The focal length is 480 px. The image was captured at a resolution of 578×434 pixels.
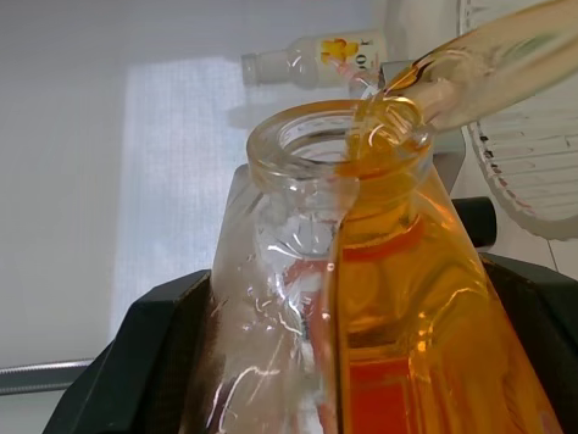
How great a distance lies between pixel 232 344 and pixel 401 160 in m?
0.04

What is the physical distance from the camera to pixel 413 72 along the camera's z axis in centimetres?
9.3

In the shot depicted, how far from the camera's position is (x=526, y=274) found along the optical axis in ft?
0.26

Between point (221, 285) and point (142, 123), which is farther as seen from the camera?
point (142, 123)

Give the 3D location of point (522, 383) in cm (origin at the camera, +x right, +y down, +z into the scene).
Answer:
(3.4, 2.4, 6.7)

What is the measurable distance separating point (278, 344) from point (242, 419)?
0.01m

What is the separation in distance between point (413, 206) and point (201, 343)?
0.04 m

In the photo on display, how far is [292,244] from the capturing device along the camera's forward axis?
0.09 meters

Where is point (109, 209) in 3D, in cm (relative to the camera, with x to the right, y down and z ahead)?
(-27.3, -1.2, 73.6)

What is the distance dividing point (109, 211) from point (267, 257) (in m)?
0.70

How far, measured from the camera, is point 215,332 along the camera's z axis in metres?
0.08

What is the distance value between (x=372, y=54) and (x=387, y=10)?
13.0 cm

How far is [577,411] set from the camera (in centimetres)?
6.3

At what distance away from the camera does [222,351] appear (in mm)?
76

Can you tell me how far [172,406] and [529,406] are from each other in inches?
2.01

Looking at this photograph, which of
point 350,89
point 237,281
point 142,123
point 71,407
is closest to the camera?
point 71,407

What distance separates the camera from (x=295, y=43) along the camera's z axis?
573 millimetres

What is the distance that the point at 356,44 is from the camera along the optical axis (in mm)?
545

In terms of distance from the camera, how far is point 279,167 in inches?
3.56

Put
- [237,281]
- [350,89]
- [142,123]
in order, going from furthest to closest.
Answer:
[142,123]
[350,89]
[237,281]

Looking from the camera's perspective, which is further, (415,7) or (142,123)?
(142,123)

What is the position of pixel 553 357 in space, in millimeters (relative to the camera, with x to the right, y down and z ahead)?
(38, 20, 68)

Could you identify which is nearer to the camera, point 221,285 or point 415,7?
point 221,285
